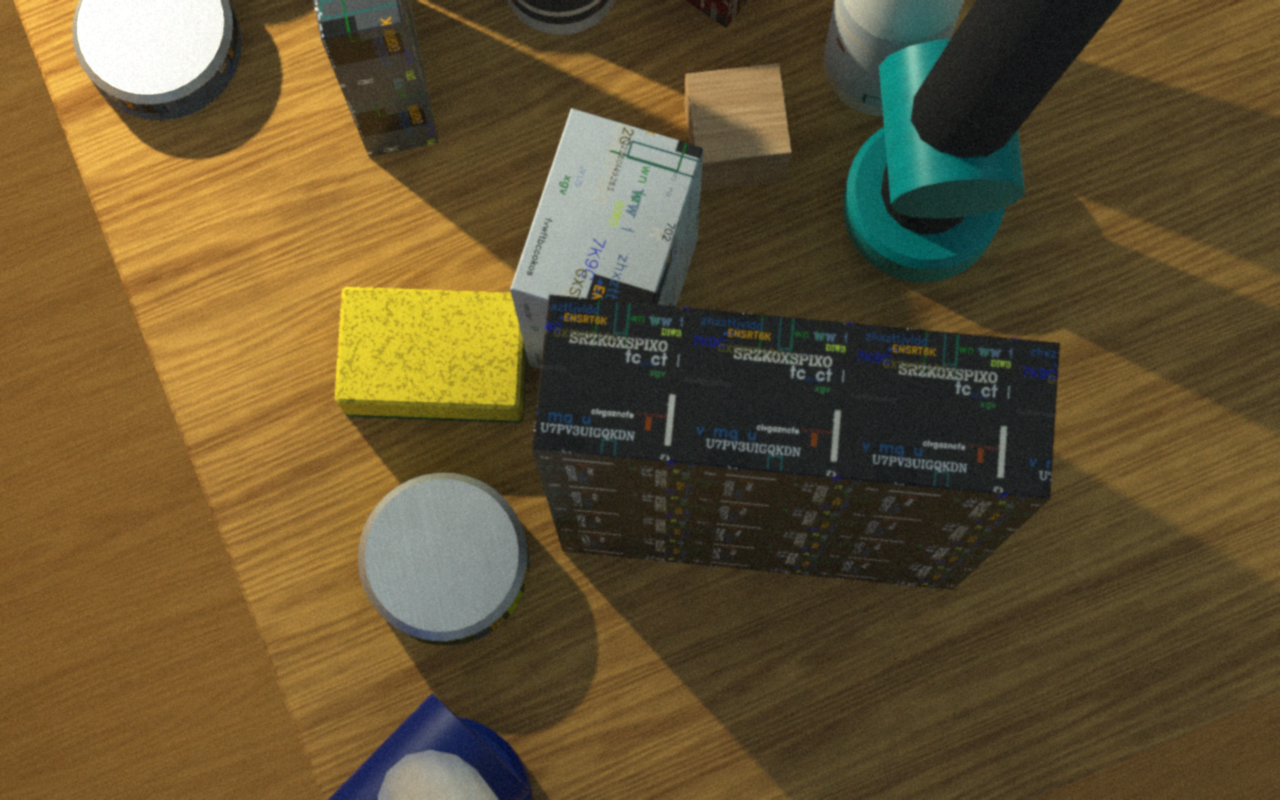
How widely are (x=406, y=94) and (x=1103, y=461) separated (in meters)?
0.405

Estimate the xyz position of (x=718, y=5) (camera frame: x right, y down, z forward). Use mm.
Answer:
(42, -210, 1188)

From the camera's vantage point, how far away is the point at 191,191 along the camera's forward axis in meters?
1.196

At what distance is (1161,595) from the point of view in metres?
1.148

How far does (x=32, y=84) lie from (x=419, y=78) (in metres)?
0.906

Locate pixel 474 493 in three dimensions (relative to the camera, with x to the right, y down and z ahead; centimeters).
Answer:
(-8.3, 4.7, 112.6)

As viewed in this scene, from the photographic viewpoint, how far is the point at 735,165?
3.795 feet

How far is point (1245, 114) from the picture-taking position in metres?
1.200

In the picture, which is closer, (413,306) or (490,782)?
(490,782)

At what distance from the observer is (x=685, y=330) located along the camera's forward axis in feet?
2.881

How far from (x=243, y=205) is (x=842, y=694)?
0.408m

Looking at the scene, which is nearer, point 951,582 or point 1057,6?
point 1057,6

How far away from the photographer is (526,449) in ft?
3.825

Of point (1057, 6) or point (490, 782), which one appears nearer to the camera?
point (1057, 6)

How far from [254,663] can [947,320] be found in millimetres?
824

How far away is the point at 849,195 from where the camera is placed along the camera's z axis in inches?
45.63

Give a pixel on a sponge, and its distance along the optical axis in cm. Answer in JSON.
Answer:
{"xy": [430, 355], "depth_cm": 113.7}

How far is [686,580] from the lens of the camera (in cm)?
115.1
